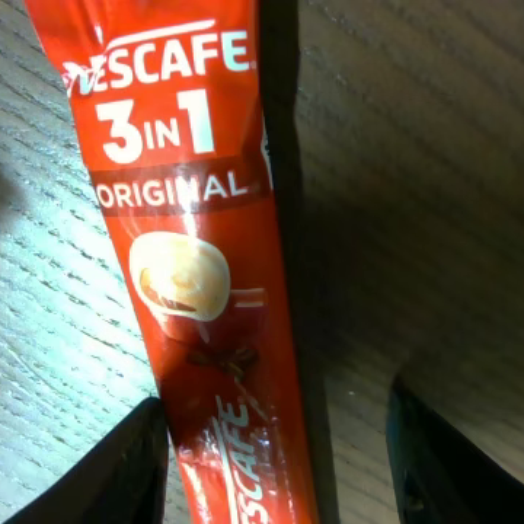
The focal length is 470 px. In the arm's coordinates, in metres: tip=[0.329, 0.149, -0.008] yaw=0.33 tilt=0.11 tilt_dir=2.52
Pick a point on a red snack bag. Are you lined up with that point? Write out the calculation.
Red snack bag: pixel (155, 58)
Where the gripper would land: (264, 433)
Error right in the picture ≈ -0.015 m
Error up in the picture ≈ 0.068 m
Picture right, in the arm's axes = (cos(yaw), sin(yaw)) = (cos(0.33), sin(0.33)) = (0.946, 0.324)
Picture up, in the arm's axes = (-sin(yaw), cos(yaw)) = (-0.324, 0.946)
Move = error right · picture right + error up · picture up = -0.015 · (0.946, 0.324) + 0.068 · (-0.324, 0.946) = (-0.036, 0.059) m
New position = tip + move = (0.329, 0.149) + (-0.036, 0.059) = (0.293, 0.208) m
Distance to move = √((-0.036)² + 0.059²) = 0.069 m
Lined up (within 0.02 m)? 0.069 ≥ 0.02, so no
